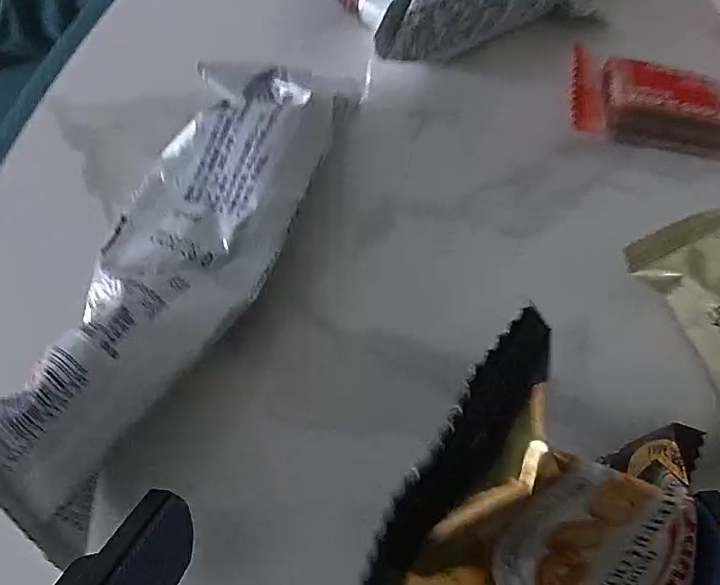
Prompt: Who is nearer to the camera, the spot at (203,96) or the black-and-gold cracker packet located at (519,559)?
Response: black-and-gold cracker packet located at (519,559)

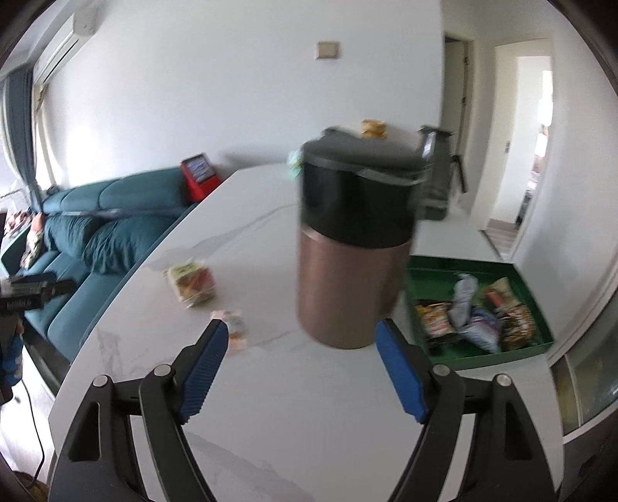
Prompt: Who is nearer to the camera, the spot at (247,406) or the spot at (163,272)?
Response: spot at (247,406)

